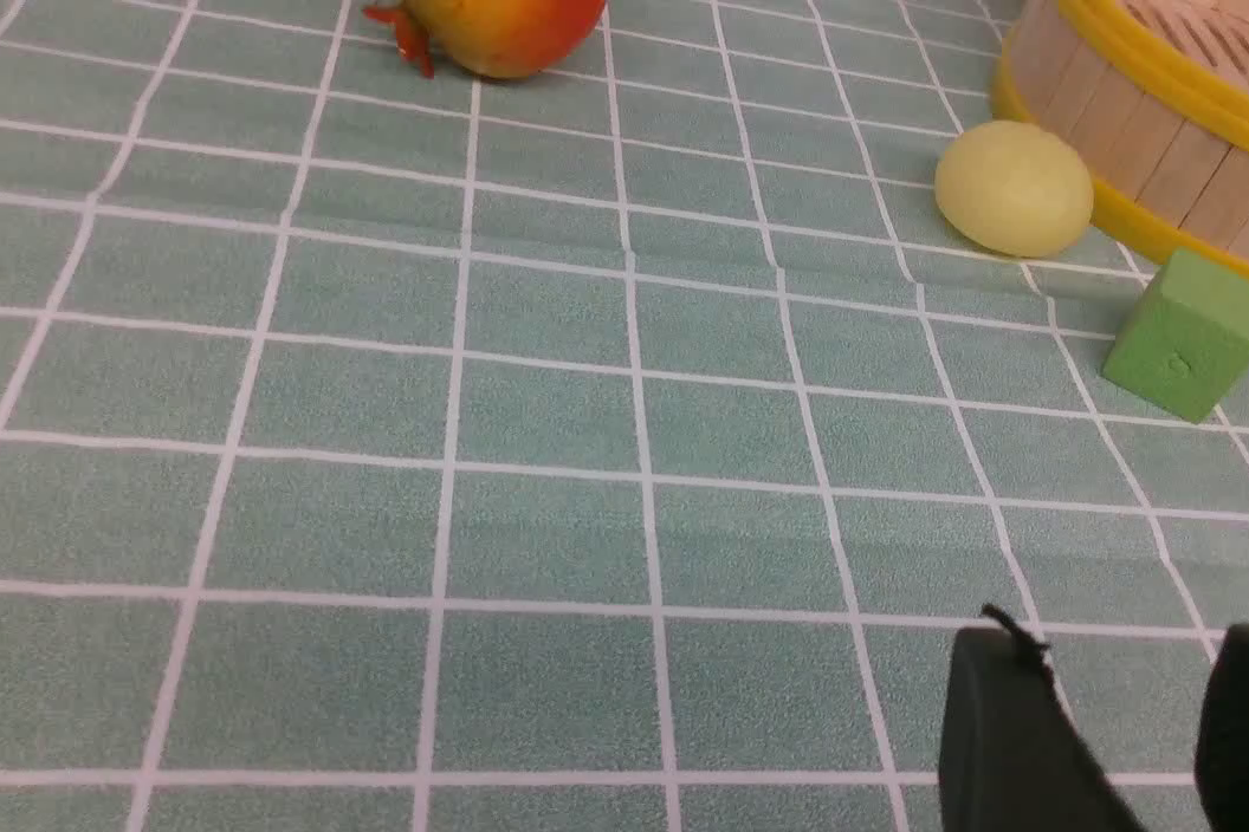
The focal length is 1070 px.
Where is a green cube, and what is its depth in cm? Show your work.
Pixel: (1188, 332)
Opposite edges: (1156, 406), (1229, 270)
Span in the image = sqrt((1229 - 1156)^2 + (406 - 270)^2) = 154 px
Real span: about 4.7 cm
Depth = focal length * real span / span in the image = 1070 * 4.7 / 154 = 32.7 cm
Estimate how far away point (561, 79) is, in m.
0.38
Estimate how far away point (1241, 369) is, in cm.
31.7
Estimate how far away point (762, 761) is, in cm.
21.3
